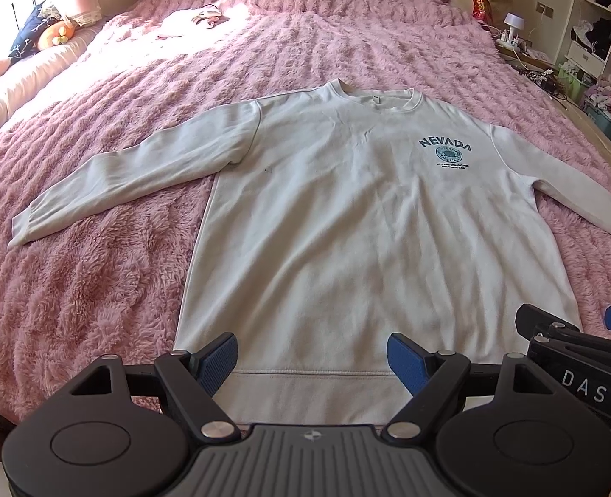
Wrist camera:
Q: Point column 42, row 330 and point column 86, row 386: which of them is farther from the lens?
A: Point column 42, row 330 is the more distant one.
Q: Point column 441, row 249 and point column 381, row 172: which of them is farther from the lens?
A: Point column 381, row 172 is the more distant one.
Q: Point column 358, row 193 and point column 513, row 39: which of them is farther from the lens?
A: Point column 513, row 39 is the more distant one.
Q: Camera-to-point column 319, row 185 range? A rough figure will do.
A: Depth: 42 cm.
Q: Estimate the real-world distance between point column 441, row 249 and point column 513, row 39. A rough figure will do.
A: Close to 162 cm.
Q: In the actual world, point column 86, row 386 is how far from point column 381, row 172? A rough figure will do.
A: Around 43 cm, point to point.
